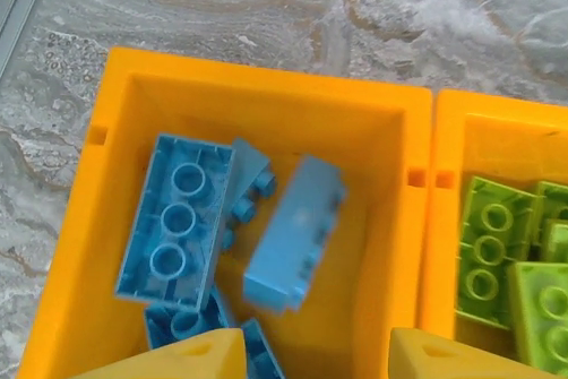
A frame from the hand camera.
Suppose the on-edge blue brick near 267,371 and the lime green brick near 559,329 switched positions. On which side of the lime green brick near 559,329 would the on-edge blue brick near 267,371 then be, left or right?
Right
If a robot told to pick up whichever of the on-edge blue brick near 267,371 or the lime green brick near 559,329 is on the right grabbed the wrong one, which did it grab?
The on-edge blue brick
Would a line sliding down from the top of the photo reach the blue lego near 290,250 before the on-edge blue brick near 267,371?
Yes
